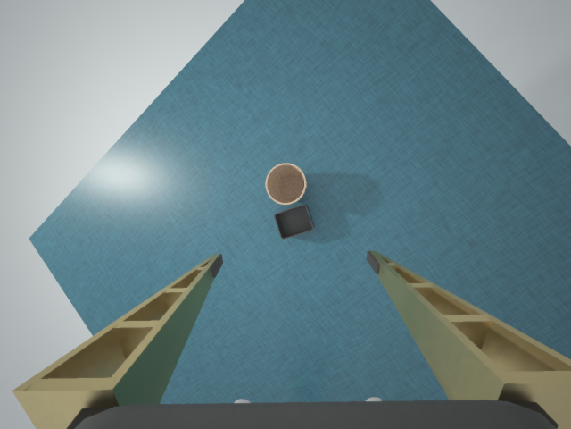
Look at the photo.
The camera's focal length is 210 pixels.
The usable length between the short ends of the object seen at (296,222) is 0.066 m.
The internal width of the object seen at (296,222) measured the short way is 0.052 m.
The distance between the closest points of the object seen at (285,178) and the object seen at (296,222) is 0.009 m.
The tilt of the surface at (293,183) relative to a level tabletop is 0 degrees.
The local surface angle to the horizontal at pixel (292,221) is 0 degrees.
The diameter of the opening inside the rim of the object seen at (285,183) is 0.071 m.
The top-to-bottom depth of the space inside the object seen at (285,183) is 0.072 m.
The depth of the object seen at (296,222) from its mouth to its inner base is 0.040 m.
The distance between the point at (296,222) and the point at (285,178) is 0.100 m.
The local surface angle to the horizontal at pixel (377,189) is 0 degrees.
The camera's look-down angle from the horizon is 79 degrees.
